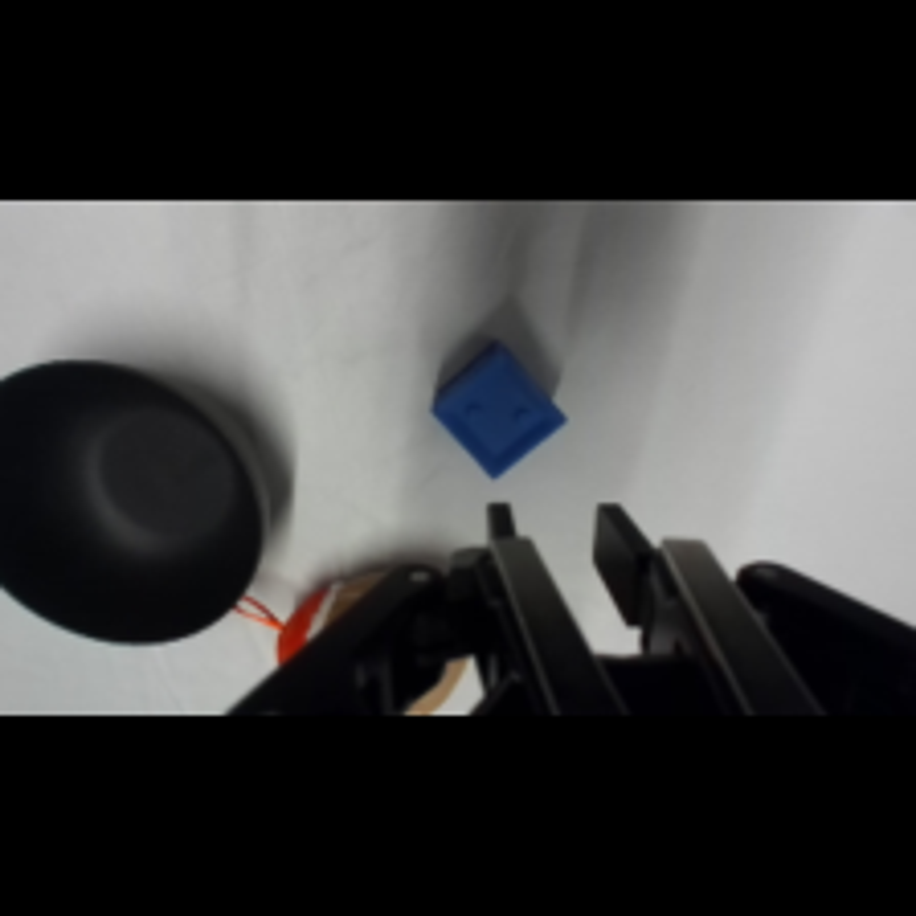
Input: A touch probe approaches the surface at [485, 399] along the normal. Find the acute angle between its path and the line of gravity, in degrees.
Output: about 5 deg
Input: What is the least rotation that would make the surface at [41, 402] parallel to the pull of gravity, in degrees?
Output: about 19 deg
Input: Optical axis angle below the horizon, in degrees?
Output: about 73 deg
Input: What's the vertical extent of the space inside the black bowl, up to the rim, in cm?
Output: about 5.8cm
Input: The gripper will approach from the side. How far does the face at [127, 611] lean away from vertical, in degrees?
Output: about 22 deg
